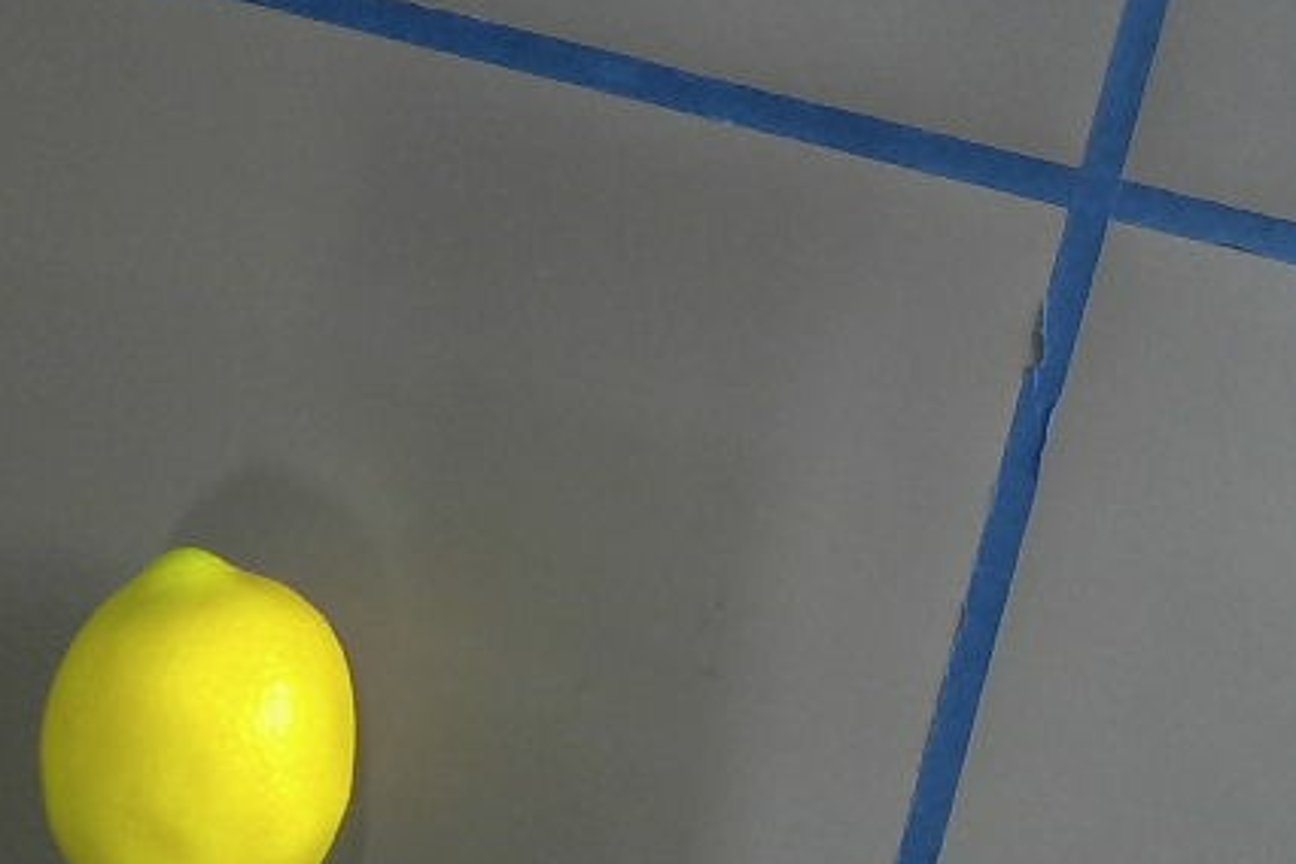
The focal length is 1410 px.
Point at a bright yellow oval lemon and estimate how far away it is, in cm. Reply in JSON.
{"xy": [196, 752], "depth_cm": 29.8}
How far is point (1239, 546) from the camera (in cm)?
34.5
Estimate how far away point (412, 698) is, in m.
0.354
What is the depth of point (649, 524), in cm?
35.0
